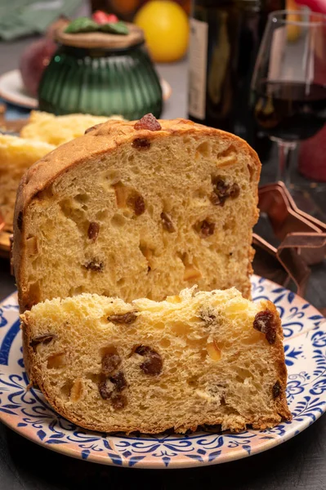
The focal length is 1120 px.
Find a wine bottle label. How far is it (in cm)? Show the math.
Location: (198, 68)
Edges: (197, 118), (198, 20)
Span in pixels = sqrt((198 - 197)^2 + (118 - 20)^2) = 98 px
Real span: about 8.6 cm
Depth = focal length * real span / span in pixels = 1120 * 8.6 / 98 = 98.3 cm
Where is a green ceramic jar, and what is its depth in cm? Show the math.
Location: (100, 77)
Edges: (43, 75), (158, 78)
Span in pixels = sqrt((158 - 43)^2 + (78 - 75)^2) = 115 px
Real span: about 10.2 cm
Depth = focal length * real span / span in pixels = 1120 * 10.2 / 115 = 99.3 cm
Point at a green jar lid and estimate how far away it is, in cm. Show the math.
Location: (100, 38)
Edges: (55, 38), (143, 38)
Span in pixels = 143 - 55 = 88 px
Real span: about 7.7 cm
Depth = focal length * real span / span in pixels = 1120 * 7.7 / 88 = 98.0 cm
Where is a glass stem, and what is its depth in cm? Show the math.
Location: (285, 161)
Edges: (285, 184), (286, 141)
Span in pixels = sqrt((286 - 285)^2 + (184 - 141)^2) = 43 px
Real span: about 3.7 cm
Depth = focal length * real span / span in pixels = 1120 * 3.7 / 43 = 96.4 cm
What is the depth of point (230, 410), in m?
0.666
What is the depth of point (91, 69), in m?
0.992
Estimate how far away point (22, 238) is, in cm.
69.0
